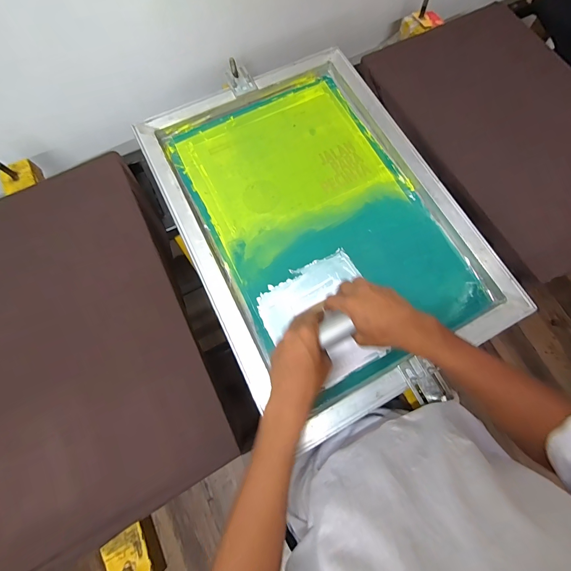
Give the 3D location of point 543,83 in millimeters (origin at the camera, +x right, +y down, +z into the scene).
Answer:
(580, -455, 646)

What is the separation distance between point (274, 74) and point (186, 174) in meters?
0.294

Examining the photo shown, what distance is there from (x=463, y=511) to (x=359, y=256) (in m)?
0.399

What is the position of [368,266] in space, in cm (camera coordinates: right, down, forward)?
(15.2, -3.6, 56.7)

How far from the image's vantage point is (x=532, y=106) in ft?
2.174

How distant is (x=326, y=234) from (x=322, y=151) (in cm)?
18.1

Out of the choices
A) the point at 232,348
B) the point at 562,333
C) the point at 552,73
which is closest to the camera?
the point at 232,348

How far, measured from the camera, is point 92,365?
0.557 metres

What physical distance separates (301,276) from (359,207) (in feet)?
0.578

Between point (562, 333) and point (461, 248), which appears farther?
point (562, 333)

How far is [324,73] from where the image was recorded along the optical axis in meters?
0.673

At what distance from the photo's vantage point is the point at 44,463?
0.525 meters

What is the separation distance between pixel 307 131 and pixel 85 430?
653 millimetres

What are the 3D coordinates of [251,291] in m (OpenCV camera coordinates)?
(-0.058, 0.008, 0.559)

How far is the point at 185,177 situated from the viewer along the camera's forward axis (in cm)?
63.0

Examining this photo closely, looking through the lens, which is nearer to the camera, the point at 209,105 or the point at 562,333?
the point at 209,105

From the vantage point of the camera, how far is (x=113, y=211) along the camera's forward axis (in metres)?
0.613

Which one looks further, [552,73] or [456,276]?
[552,73]

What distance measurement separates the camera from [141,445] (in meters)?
0.516

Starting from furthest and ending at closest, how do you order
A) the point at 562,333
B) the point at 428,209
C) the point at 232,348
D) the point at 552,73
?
the point at 562,333
the point at 552,73
the point at 428,209
the point at 232,348

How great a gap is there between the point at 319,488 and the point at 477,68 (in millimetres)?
955

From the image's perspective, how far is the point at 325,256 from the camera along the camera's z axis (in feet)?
1.904

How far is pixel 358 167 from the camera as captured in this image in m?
0.609
